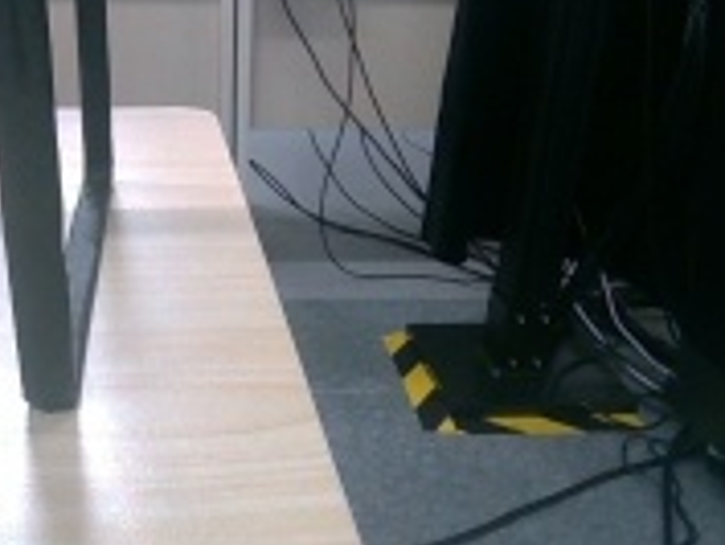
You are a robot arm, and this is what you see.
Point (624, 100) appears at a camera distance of 5 feet.
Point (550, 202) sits 4 feet from the camera.
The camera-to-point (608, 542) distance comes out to 4 feet.
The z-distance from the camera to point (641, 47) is 4 feet.
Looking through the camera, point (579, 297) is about 5 feet away.
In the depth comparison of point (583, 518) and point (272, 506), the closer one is point (272, 506).
